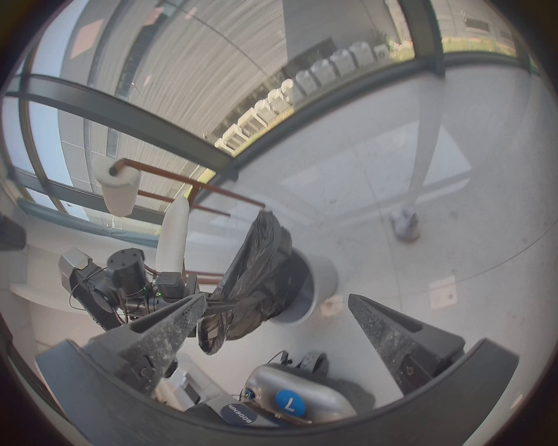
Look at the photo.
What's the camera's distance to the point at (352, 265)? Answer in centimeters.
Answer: 50.3 cm
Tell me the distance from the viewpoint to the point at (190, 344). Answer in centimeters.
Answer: 124.6 cm
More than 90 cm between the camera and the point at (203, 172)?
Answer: Yep
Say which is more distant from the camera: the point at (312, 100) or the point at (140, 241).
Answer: The point at (140, 241)
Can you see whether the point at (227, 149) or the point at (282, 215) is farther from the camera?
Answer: The point at (227, 149)
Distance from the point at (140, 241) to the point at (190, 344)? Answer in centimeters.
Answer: 199.3 cm
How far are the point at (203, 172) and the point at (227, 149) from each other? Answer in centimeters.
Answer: 34.9 cm
